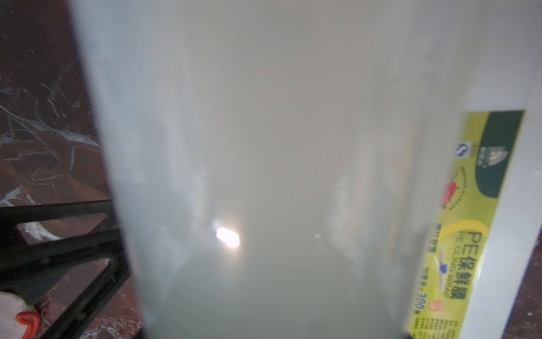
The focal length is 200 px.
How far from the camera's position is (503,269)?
0.354 ft

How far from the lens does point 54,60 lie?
0.143m

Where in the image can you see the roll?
(267,145)

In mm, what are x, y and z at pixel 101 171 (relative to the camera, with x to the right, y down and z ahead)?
(-140, 1, 165)

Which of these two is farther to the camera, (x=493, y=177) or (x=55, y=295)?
(x=55, y=295)

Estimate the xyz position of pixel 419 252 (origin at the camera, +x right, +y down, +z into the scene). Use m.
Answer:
(0.082, 0.043, 0.111)

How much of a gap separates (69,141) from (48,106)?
2.8cm

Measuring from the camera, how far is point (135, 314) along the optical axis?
210 millimetres

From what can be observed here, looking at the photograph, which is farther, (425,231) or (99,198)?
(99,198)

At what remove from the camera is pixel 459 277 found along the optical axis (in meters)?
0.112

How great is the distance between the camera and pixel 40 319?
0.235m

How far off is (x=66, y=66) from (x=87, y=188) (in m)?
0.090

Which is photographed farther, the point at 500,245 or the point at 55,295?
the point at 55,295

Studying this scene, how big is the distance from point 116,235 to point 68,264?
1.7 centimetres

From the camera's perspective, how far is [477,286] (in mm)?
113

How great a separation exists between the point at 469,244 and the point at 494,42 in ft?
0.295

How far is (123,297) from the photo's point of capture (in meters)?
0.205

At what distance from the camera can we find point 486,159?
9.3 cm
